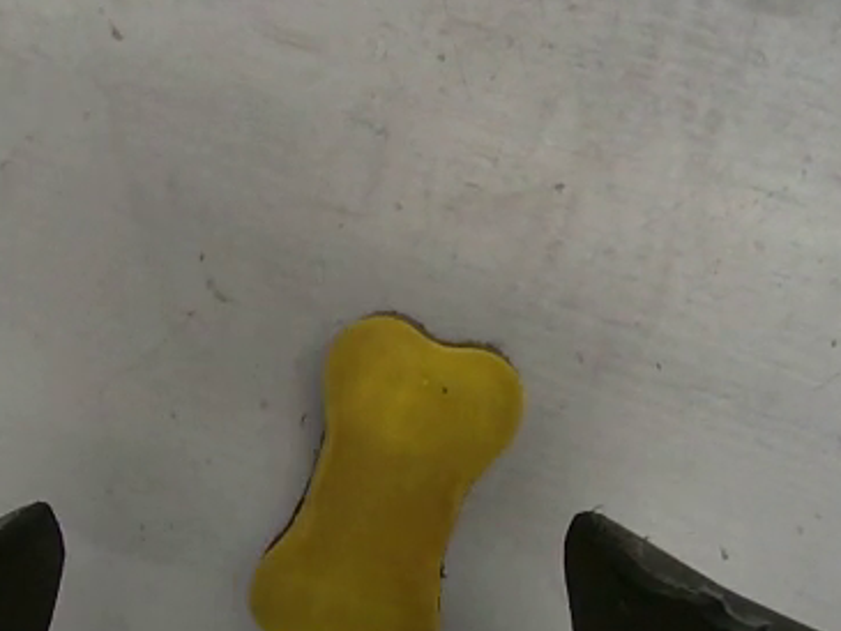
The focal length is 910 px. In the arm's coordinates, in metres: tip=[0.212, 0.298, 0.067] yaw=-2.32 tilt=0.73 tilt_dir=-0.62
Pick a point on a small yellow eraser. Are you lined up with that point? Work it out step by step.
Small yellow eraser: pixel (422, 411)
Going straight down, the gripper lands at: (337, 491)
Gap right in the image: about 0.016 m
Gap up in the image: about 0.016 m
Image right, in the arm's axes = (cos(yaw), sin(yaw)) = (cos(-2.32), sin(-2.32)) = (-0.681, -0.732)
Image up, in the arm's axes = (-sin(yaw), cos(yaw)) = (0.732, -0.681)
Move = gap right * image right + gap up * image up = 0.016 * (-0.681, -0.732) + 0.016 * (0.732, -0.681) = (0.001, -0.023) m
Target = tip + move = (0.212, 0.298) + (0.001, -0.023) = (0.213, 0.275) m
Distance to move = sqrt(0.001^2 + (-0.023)^2) = 0.023 m
Lined up (within 0.02 m)? 0.023 >= 0.02, so no
